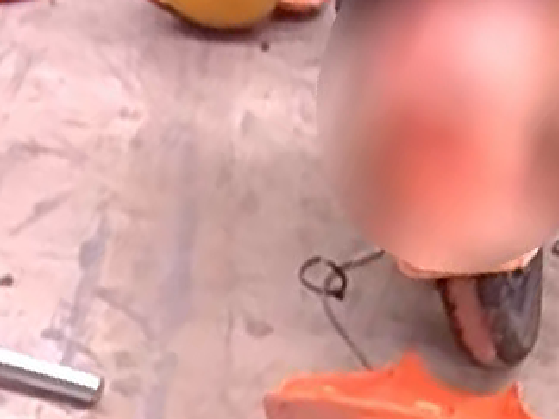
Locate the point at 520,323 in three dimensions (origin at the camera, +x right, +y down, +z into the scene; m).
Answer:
(0.232, 0.110, 1.150)

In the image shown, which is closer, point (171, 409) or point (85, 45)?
point (171, 409)

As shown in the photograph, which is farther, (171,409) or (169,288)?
(169,288)

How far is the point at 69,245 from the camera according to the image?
138.7cm

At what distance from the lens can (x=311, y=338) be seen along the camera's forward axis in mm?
1271

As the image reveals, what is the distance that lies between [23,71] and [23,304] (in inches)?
26.50

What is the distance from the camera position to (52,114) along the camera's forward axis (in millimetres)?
1738

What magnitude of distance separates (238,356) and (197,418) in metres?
0.085

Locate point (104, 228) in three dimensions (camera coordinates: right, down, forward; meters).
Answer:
(-0.208, 0.023, 1.426)

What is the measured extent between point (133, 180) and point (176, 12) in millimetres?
629

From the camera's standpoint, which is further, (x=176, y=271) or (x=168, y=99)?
(x=168, y=99)

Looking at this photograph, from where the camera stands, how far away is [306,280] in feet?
4.443

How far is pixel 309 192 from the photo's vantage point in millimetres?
1491

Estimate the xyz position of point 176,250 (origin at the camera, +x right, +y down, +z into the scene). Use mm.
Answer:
(-119, 48, 1398)

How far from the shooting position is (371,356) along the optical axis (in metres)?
1.226

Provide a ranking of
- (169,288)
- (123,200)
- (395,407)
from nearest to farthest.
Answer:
(395,407) → (169,288) → (123,200)

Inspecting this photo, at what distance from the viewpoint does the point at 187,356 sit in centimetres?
120.7

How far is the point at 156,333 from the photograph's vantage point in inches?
48.97

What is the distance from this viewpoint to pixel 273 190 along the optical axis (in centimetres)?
153.9

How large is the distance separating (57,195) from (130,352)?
1.129 ft

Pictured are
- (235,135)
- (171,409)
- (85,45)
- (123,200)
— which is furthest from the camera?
(85,45)

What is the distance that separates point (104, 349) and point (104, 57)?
2.686 ft

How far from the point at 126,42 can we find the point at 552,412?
41.73 inches
